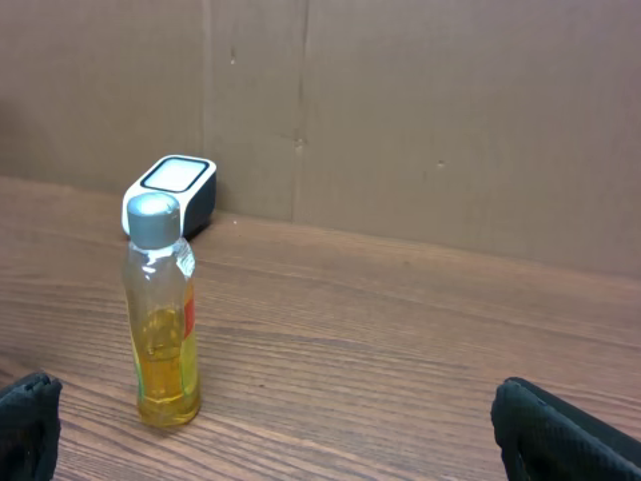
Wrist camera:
Point <442, 56> is more remote from the camera than point <62, 309> by 126 mm.
The brown cardboard wall near <465, 122> sits 558 mm from the camera.
Of point <522, 310> and point <413, 432>, the one farther from the camera is point <522, 310>.
The distance between the camera and point <2, 319> comes out to 385 mm.
The camera sees point <0, 334> at a depth of 366 mm.
The range from the camera to point <251, 266> is 526 mm.
